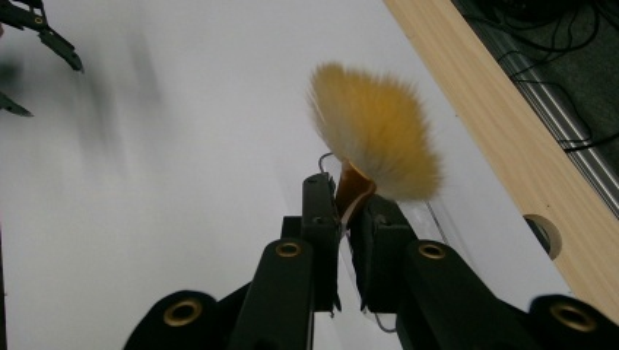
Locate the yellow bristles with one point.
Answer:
[375, 131]

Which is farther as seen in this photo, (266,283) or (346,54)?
(346,54)

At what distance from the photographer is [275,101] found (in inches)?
14.64

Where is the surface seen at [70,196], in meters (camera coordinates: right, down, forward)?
(-0.261, 0.023, 0.344)

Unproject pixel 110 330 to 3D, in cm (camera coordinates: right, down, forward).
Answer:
(-18.7, 14.6, 29.6)

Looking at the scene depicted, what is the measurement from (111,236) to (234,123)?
0.176 meters

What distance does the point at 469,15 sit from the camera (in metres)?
1.385

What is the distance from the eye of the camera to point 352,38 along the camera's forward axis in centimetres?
39.8

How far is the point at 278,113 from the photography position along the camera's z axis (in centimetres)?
36.6

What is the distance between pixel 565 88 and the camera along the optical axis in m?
1.264

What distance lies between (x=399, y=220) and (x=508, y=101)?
1.320ft

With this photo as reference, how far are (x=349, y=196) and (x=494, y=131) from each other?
0.363m

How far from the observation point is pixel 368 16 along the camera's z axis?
0.409m

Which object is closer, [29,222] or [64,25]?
[29,222]

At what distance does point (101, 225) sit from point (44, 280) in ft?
0.238

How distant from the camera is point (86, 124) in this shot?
1.225 ft

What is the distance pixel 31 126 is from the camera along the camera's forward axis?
0.376 m

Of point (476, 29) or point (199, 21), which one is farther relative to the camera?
point (476, 29)
